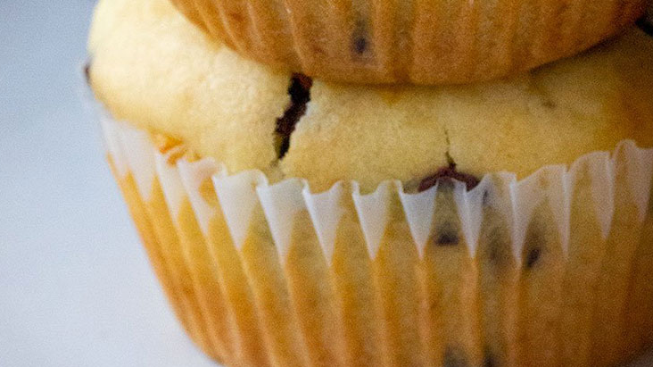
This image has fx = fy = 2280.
what depth is the white paper liner at (377,202) at
A rough figure will do. Don't use digits.
Answer: twenty-five centimetres
How far into the scene is the chocolate chip at (292,113), counting from the camera? A rough figure will do. Don't use digits.
Answer: twenty-five centimetres
Let me know the depth of point (108,79). A rough figure will do. Don't use digits.
Answer: twenty-seven centimetres
What's the distance from my viewpoint to point (549,180)? A rough figure will do. Don't use digits.
Answer: twenty-five centimetres
